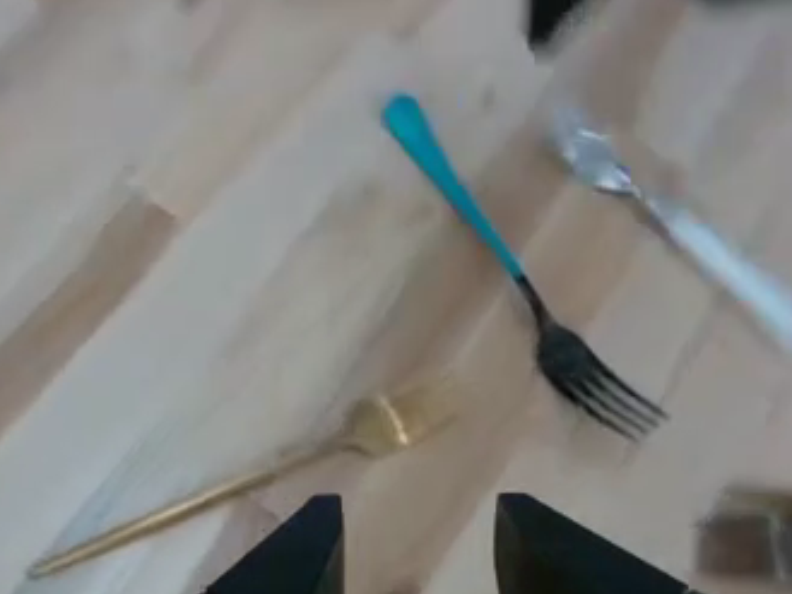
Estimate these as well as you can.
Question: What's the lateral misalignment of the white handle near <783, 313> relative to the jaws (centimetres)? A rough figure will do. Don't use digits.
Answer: Right by twenty centimetres

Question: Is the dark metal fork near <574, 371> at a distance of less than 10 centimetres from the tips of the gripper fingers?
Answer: No

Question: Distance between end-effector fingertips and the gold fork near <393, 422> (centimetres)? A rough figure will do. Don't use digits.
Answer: Twenty-two centimetres

